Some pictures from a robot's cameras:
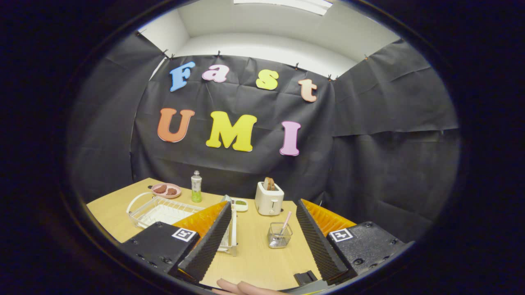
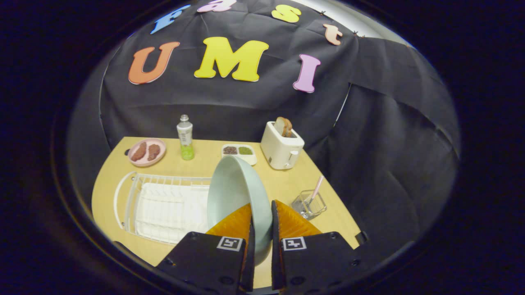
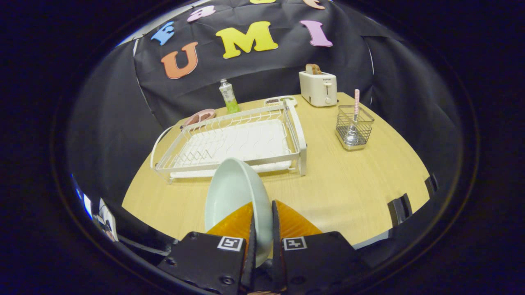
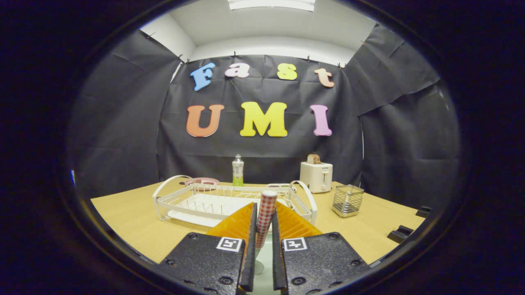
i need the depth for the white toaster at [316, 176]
roughly 61.0 centimetres
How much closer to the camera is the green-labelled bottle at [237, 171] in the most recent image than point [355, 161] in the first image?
10.9 centimetres
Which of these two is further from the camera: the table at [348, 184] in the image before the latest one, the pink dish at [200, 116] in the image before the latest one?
the pink dish
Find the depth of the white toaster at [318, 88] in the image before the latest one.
roughly 46.2 centimetres
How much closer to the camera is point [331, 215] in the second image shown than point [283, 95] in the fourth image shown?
56.2 centimetres
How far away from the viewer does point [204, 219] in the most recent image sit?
roughly 28.5 centimetres
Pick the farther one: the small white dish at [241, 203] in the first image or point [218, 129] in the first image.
point [218, 129] in the first image
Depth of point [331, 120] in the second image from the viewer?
roughly 95.5 centimetres
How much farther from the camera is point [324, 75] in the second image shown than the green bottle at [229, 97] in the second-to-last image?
13.0 centimetres
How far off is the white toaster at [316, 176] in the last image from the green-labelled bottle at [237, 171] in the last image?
roughly 39.6 centimetres
